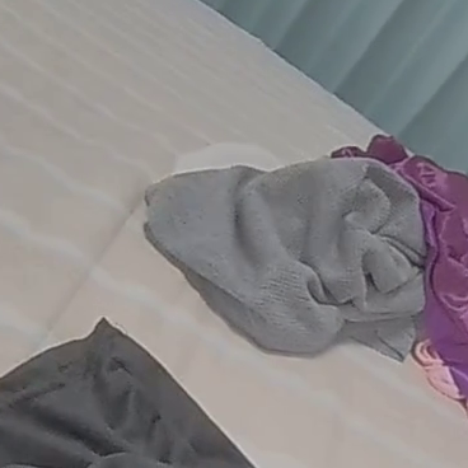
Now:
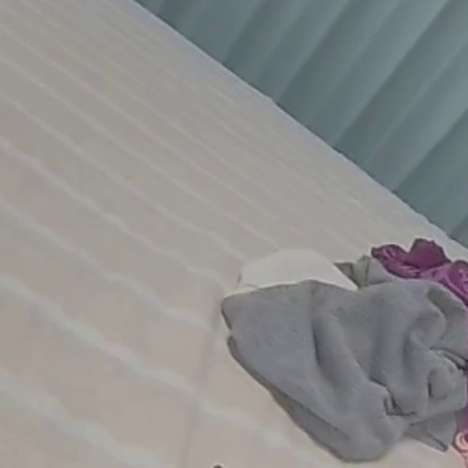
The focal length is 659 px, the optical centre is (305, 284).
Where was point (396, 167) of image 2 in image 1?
[397, 114]
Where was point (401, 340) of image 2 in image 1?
[333, 219]
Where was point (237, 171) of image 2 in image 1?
[201, 90]
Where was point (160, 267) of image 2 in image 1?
[80, 153]
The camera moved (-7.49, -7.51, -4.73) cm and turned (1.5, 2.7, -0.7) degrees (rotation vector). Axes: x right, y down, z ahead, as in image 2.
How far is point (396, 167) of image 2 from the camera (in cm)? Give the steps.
In image 1: (397, 114)
Lens distortion: small
With the camera's turn undone = (397, 114) rotated by (-1.5, -2.7, 0.7) degrees = (367, 134)
Disparity in y = 134 - 167 = -33 px
Pixels from centre = 134 - 284 = -150 px
Depth = (focal length · move down - pixels from centre · move ahead) / disparity = (659 · (-7.51) - (-150) · (-4.73)) / (-33) = (-4949.09 - 709.5) / (-33) = -5658.59 / (-33) = 171.5 cm
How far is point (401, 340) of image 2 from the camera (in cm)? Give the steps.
In image 1: (333, 219)
Lens distortion: small
With the camera's turn undone = (333, 219) rotated by (-1.5, -2.7, 0.7) degrees = (303, 237)
Disparity in y = 237 - 340 = -103 px
Pixels from centre = 237 - 284 = -47 px
Depth = (focal length · move down - pixels from centre · move ahead) / disparity = (659 · (-7.51) - (-47) · (-4.73)) / (-103) = (-4949.09 - 222.31) / (-103) = -5171.4 / (-103) = 50.2 cm
